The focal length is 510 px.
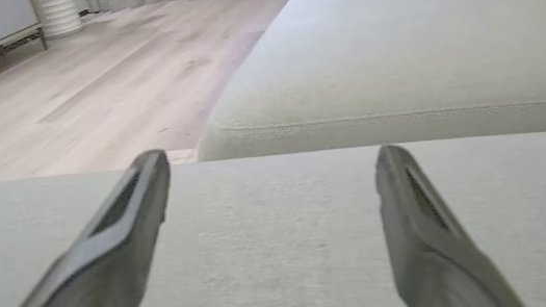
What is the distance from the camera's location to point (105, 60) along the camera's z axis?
2.485 meters

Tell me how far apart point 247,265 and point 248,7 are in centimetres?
284.7

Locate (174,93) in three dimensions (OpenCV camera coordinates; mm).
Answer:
(-357, -218, 1834)

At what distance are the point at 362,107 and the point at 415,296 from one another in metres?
0.515

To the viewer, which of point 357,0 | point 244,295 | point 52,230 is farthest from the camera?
point 357,0

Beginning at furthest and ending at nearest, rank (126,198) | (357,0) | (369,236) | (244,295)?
(357,0) → (369,236) → (244,295) → (126,198)

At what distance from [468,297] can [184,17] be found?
322.7 cm

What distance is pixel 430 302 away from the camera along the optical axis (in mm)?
82

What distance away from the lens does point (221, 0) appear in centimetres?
336.2

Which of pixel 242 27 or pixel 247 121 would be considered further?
pixel 242 27

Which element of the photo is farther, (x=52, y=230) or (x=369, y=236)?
(x=52, y=230)

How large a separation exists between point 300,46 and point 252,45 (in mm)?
1491

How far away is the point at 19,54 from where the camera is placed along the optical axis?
304.4 cm

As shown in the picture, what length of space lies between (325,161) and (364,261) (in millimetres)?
142

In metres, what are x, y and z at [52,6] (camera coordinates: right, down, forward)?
(-1.388, -0.923, 3.147)

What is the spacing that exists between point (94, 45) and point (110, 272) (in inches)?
119.07

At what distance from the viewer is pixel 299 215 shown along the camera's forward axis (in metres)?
0.342

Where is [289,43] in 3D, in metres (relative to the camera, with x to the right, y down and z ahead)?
(0.026, -0.176, 0.808)

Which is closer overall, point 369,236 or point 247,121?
point 369,236

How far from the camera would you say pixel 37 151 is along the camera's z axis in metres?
1.575

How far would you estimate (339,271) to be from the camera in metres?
0.285

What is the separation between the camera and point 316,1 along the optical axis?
1.043 meters

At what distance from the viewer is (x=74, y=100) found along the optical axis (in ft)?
6.449
